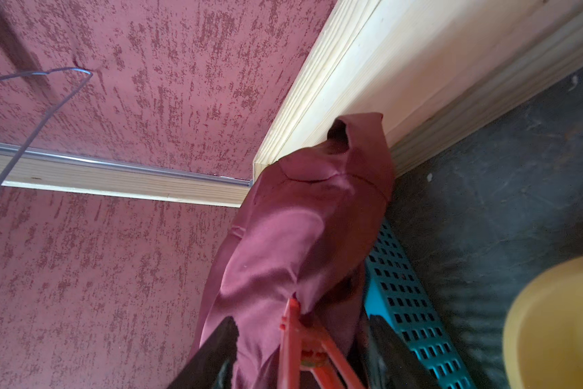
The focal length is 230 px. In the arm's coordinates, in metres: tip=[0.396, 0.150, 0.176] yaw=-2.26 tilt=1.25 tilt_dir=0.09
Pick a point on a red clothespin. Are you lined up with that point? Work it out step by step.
Red clothespin: at (309, 350)
Spot straight below the gripper: (507, 307)
Gap right in the image ≈ 0.015 m, after correcting for the viewing angle (in raw pixels, the point is left of the landing spot)
Gap up in the image ≈ -0.003 m
Image right, in the arm's axes = (cos(yaw), sin(yaw)) = (cos(-2.26), sin(-2.26)) = (-0.636, -0.772)
Image up, in the arm's axes = (-sin(yaw), cos(yaw)) = (0.772, -0.636)
Move = gap right × image right + gap up × image up = 0.015 × (-0.636, -0.772) + (-0.003) × (0.772, -0.636) = (-0.012, -0.010) m
Target = tip + move = (0.396, 0.150) + (-0.012, -0.010) = (0.384, 0.140) m
Distance to move = √((-0.012)² + (-0.010)²) = 0.016 m
Lined up (within 0.02 m)? 0.016 < 0.02, so yes
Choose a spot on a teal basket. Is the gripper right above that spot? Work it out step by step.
Teal basket: at (397, 299)
Spot straight below the gripper: (507, 307)
Gap right in the image ≈ -0.044 m
Gap up in the image ≈ 0.003 m
Image right, in the arm's axes = (cos(yaw), sin(yaw)) = (cos(-2.26), sin(-2.26)) = (-0.636, -0.772)
Image up, in the arm's axes = (-sin(yaw), cos(yaw)) = (0.772, -0.636)
Move = gap right × image right + gap up × image up = -0.044 × (-0.636, -0.772) + 0.003 × (0.772, -0.636) = (0.030, 0.032) m
Target = tip + move = (0.396, 0.150) + (0.030, 0.032) = (0.426, 0.182) m
Distance to move = √(0.030² + 0.032²) = 0.044 m
Lined up (within 0.02 m)? 0.044 ≥ 0.02, so no
